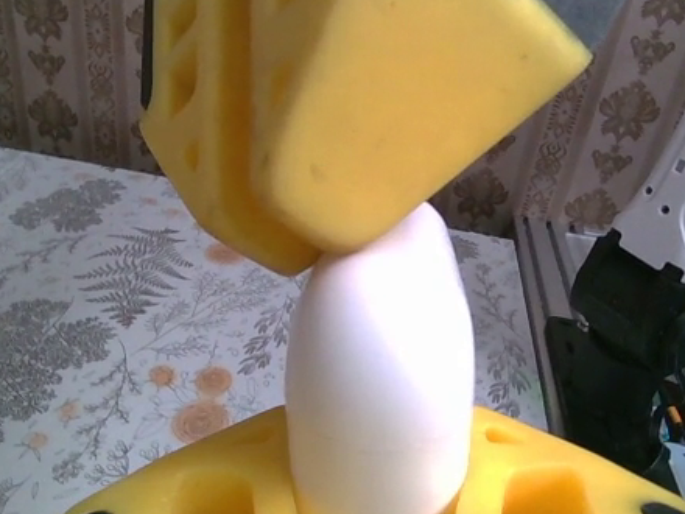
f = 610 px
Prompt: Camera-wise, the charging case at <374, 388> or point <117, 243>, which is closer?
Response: charging case at <374, 388>

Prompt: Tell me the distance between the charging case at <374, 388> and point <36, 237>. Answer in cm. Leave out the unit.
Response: 61.8

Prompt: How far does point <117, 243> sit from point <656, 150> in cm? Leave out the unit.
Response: 60.5

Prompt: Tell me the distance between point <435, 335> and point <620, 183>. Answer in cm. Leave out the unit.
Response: 73.3

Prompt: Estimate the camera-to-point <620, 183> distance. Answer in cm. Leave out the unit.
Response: 71.5

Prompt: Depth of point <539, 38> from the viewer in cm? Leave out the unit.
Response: 6.3

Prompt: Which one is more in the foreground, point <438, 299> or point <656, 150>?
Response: point <438, 299>

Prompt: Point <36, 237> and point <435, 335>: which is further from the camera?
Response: point <36, 237>

